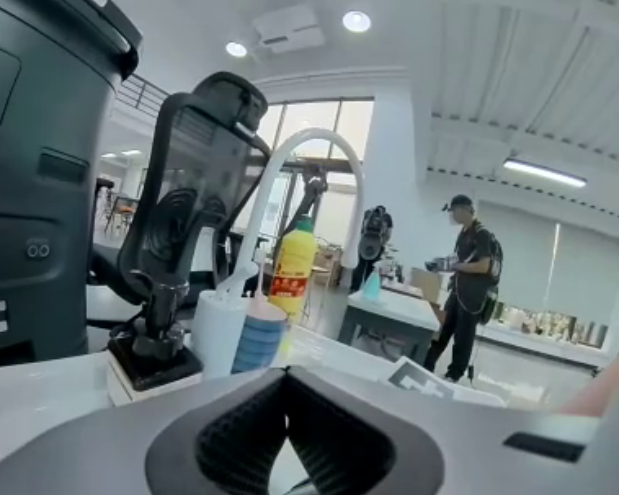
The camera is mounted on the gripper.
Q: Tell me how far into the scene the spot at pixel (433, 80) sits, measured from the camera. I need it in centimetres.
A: around 188.3 centimetres
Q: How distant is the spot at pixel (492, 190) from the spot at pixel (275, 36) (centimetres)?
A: around 516.4 centimetres
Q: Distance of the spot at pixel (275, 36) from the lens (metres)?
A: around 4.137 metres
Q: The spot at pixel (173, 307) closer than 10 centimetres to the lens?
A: no
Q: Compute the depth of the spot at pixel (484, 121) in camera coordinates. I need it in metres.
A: around 2.493 metres
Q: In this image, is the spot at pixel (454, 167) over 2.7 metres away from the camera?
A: yes
